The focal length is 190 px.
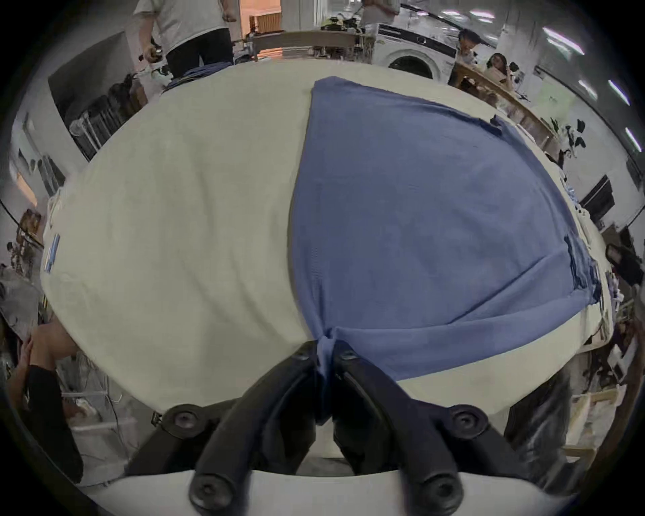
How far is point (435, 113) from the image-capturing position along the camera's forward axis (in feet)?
0.795

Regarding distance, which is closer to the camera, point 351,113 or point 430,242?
point 430,242

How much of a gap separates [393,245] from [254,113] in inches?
10.55

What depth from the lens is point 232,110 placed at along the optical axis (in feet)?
0.745

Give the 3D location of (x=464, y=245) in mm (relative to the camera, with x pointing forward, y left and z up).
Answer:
(183, -164, 16)

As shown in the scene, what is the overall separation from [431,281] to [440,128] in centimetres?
26.3

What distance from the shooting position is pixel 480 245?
18.3cm

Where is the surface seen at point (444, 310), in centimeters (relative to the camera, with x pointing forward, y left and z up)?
(17.0, -12.7, -5.4)

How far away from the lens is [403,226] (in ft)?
0.606

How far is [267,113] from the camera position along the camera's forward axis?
218 millimetres

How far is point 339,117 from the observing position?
0.222m

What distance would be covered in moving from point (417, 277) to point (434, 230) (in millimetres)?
56

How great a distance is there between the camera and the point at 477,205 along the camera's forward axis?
19.4 cm

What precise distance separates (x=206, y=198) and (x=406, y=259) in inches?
8.77

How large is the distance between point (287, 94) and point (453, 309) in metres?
0.407

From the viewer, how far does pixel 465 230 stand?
186mm

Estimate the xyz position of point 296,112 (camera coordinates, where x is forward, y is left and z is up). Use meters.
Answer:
(0.220, 0.037, 0.208)

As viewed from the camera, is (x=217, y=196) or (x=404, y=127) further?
(x=404, y=127)

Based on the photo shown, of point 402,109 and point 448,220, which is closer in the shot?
point 448,220

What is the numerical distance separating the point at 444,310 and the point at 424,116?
0.310 meters

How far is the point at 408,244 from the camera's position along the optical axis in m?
0.181
